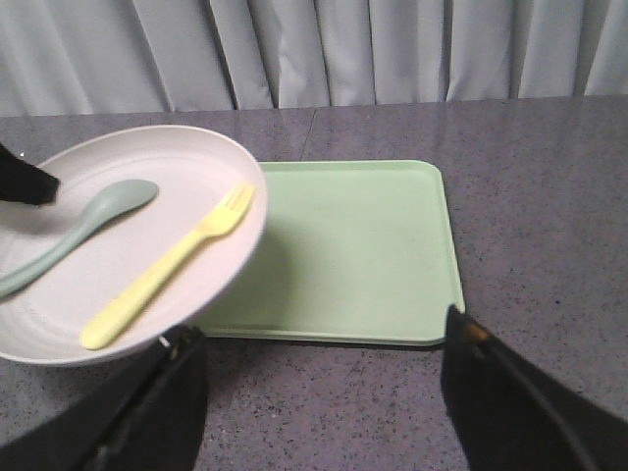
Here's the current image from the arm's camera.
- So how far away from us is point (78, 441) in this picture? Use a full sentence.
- The distance between the lens and point (78, 441) is 2.7 inches.
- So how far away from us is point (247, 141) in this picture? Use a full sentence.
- The distance between the lens and point (247, 141) is 26.4 inches.
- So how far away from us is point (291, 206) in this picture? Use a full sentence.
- The distance between the lens and point (291, 206) is 20.0 inches.
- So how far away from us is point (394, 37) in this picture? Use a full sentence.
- The distance between the lens and point (394, 37) is 26.6 inches.
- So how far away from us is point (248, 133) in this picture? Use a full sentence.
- The distance between the lens and point (248, 133) is 27.2 inches.
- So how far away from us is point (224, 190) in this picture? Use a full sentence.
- The distance between the lens and point (224, 190) is 15.5 inches.
